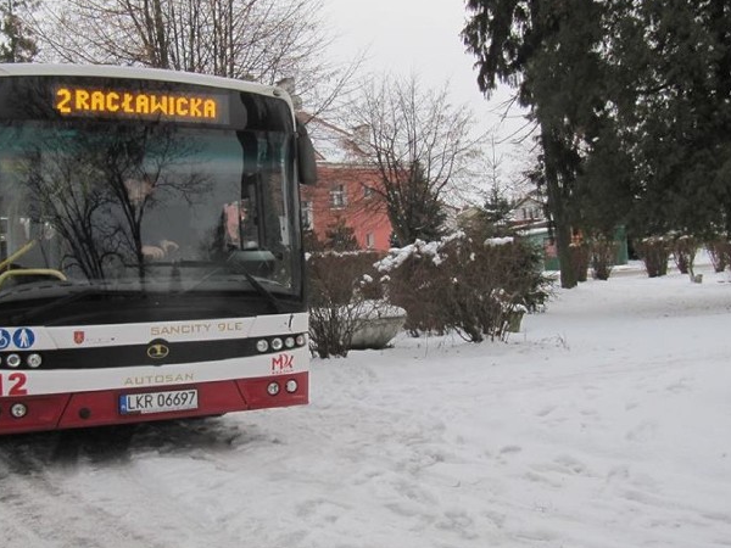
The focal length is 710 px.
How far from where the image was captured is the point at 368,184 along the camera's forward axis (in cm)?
3267

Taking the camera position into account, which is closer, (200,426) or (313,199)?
(200,426)

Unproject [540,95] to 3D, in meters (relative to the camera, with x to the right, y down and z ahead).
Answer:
(4.25, -4.37, 17.62)

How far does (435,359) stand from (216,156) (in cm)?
520

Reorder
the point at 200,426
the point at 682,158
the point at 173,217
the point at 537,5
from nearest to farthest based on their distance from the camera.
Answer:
1. the point at 173,217
2. the point at 200,426
3. the point at 682,158
4. the point at 537,5

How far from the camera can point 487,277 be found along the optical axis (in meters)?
10.3

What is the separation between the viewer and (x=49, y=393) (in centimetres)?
491

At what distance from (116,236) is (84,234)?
229 millimetres

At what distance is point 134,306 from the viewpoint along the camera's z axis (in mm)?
5155

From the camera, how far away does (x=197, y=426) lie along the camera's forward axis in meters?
6.86

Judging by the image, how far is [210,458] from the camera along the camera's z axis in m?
5.55

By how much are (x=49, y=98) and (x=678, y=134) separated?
537 inches

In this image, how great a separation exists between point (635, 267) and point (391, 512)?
38.7 meters

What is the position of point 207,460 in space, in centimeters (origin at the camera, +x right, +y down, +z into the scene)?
(-124, 147, 546)

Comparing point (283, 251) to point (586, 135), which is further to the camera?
point (586, 135)

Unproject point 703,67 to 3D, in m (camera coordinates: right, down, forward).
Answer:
(6.83, -4.19, 14.84)

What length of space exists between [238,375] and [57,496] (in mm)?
1578

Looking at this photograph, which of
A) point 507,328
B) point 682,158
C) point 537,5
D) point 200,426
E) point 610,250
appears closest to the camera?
point 200,426

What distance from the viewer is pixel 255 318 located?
18.5 feet

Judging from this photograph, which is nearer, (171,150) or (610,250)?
(171,150)

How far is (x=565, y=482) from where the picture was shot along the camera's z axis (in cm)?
475

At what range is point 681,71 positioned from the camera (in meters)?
15.0

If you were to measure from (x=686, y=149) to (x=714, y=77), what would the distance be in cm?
150
